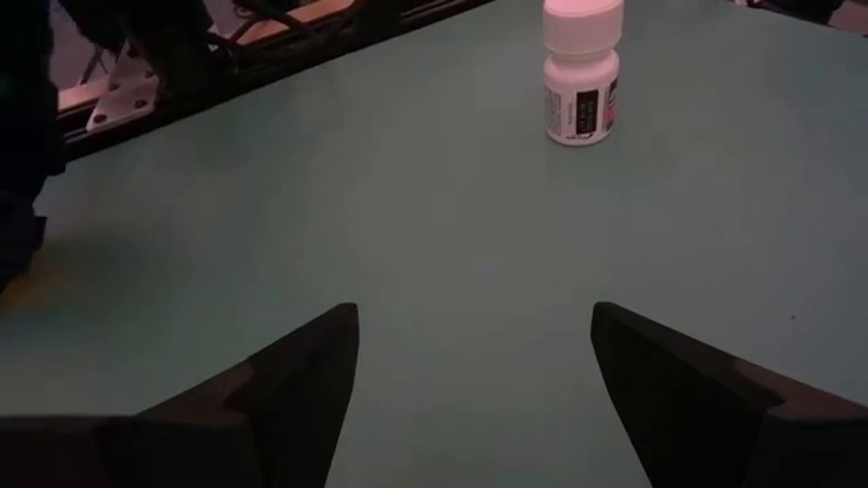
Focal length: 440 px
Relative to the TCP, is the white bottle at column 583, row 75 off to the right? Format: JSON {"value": true}
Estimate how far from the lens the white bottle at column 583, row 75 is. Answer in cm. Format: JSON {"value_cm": 19.6}
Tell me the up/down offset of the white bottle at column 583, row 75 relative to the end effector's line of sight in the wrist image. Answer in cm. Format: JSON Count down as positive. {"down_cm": -6.1}
